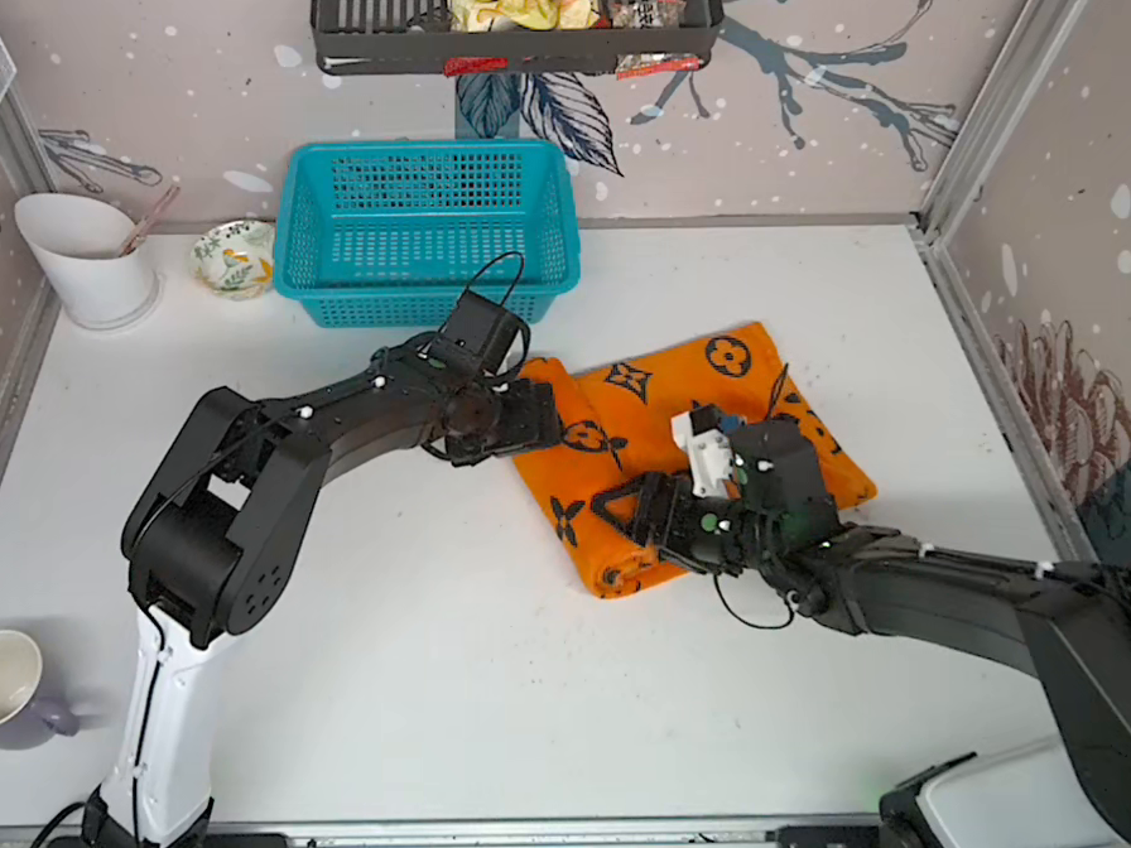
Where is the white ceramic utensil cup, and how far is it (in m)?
(91, 250), 1.108 m
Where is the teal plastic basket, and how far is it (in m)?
(369, 234), 1.235 m
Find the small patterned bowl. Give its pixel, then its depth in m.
(236, 260), 1.179 m
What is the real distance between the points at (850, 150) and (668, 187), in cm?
24.1
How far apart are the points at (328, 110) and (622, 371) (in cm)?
49.1
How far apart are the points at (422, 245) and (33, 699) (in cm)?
68.4
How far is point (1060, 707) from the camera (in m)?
0.474
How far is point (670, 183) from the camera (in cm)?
124.6
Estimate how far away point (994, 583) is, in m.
0.541
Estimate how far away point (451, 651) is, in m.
0.872
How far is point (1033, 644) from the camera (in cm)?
47.8
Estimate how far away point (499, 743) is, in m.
0.834
